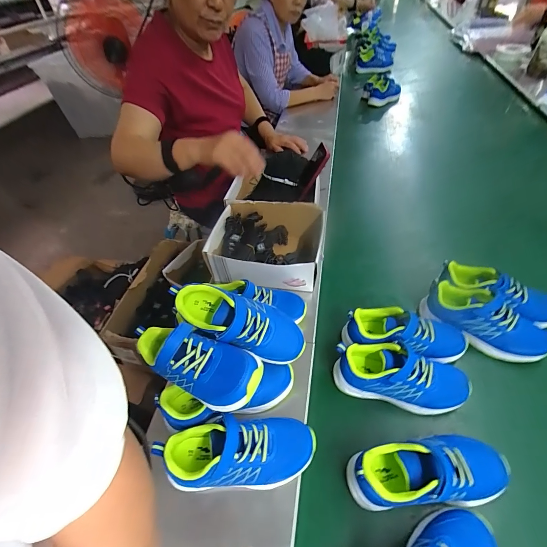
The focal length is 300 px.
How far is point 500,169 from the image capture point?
0.908 metres

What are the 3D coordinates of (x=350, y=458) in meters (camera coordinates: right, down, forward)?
(0.113, 0.270, 0.438)

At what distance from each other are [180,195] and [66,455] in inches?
38.26

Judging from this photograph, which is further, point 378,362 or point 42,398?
point 378,362

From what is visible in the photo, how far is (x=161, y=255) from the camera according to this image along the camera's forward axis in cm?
111.1

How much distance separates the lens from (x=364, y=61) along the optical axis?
1.541 metres

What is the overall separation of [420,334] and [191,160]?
1.761 ft

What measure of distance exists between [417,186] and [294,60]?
0.796 metres

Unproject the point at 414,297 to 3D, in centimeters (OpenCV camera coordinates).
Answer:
(29.9, 5.0, 63.7)

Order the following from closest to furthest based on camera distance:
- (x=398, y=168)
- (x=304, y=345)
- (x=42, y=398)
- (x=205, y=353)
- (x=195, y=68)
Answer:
1. (x=42, y=398)
2. (x=205, y=353)
3. (x=304, y=345)
4. (x=195, y=68)
5. (x=398, y=168)

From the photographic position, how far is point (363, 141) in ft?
3.568

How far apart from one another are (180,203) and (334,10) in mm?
1292

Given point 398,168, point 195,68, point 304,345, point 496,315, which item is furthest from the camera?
point 398,168

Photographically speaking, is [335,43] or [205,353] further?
[335,43]

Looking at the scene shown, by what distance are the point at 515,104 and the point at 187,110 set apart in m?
1.645

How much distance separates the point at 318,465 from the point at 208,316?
0.277 meters

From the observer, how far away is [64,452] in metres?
0.178

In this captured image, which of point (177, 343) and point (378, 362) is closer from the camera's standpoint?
point (177, 343)

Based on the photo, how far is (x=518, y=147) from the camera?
1.547m

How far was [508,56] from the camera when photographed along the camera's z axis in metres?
1.472

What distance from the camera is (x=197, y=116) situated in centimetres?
80.1

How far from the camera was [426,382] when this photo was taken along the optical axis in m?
0.462

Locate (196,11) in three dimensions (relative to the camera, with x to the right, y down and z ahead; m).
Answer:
(-0.168, -0.573, 0.657)
